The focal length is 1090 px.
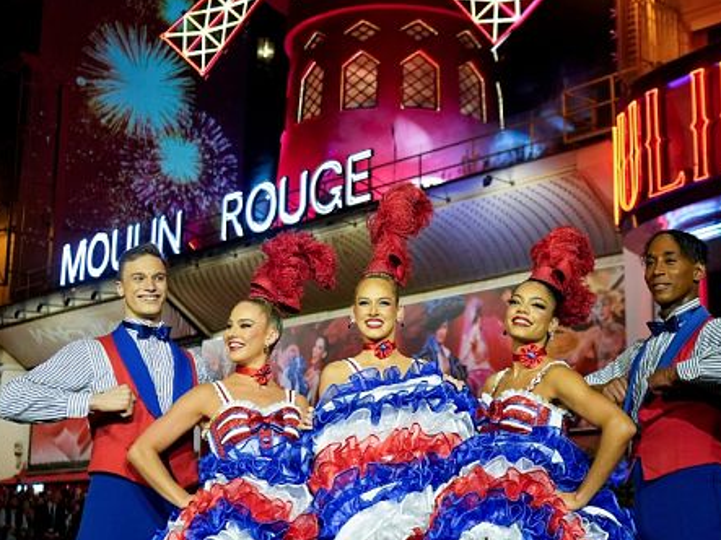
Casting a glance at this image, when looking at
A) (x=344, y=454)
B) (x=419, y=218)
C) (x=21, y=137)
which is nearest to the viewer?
(x=344, y=454)

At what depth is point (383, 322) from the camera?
3.65 meters

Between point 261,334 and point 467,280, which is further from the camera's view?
point 467,280

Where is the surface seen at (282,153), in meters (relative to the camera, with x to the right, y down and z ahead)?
(-1.64, -2.48, 23.83)

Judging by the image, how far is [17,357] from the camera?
89.5 ft

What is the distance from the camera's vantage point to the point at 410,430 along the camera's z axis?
3.32 m

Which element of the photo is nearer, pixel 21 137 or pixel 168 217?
pixel 168 217

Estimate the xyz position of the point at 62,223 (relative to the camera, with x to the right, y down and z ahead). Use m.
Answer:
(-7.16, -1.09, 27.13)

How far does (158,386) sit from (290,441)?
635 millimetres

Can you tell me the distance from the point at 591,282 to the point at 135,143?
16.3 metres

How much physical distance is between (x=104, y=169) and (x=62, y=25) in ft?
12.9

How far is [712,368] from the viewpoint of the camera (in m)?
3.16

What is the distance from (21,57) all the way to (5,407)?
2725cm

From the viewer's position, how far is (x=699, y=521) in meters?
3.13

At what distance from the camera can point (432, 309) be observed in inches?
725

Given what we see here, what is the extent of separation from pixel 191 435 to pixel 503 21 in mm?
18019

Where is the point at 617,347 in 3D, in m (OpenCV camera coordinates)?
(3.58, 1.08, 14.84)

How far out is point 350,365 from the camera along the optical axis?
3657 mm

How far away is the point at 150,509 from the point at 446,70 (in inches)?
805

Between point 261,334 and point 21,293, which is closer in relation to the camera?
point 261,334

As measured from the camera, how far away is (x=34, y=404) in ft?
12.5

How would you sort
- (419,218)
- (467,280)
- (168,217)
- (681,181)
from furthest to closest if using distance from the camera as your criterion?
(168,217), (467,280), (681,181), (419,218)

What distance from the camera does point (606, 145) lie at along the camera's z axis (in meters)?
14.7
